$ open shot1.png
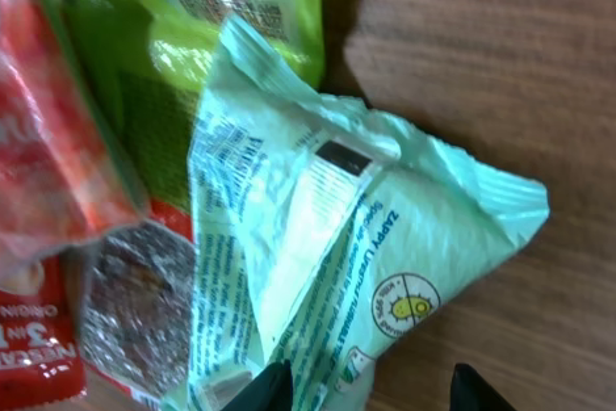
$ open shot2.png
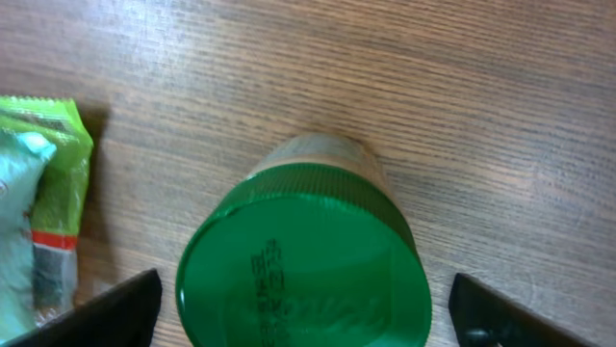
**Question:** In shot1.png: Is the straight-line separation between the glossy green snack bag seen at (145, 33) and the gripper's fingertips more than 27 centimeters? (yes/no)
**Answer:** no

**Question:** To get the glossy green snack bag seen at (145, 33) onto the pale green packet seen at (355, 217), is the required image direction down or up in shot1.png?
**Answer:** down

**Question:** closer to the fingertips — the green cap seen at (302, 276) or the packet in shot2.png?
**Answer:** green cap

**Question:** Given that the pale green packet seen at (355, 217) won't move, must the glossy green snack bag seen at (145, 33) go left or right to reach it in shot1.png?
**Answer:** right

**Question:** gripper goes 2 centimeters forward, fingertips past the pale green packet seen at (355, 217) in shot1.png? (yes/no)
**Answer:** yes

